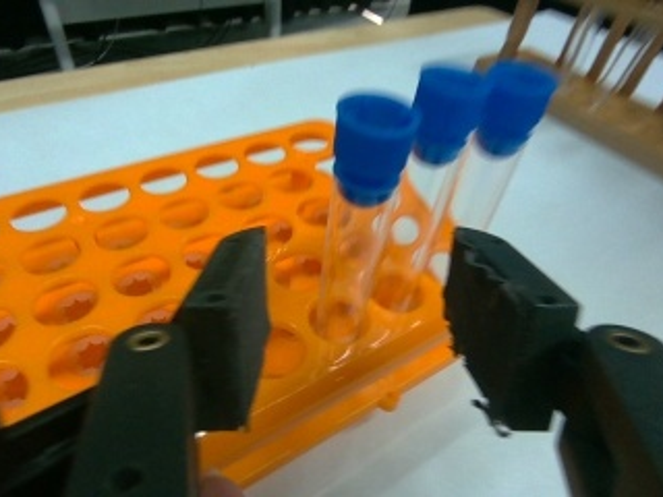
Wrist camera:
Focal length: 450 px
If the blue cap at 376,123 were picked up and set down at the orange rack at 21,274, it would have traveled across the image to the left.
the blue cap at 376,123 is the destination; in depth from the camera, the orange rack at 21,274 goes closer
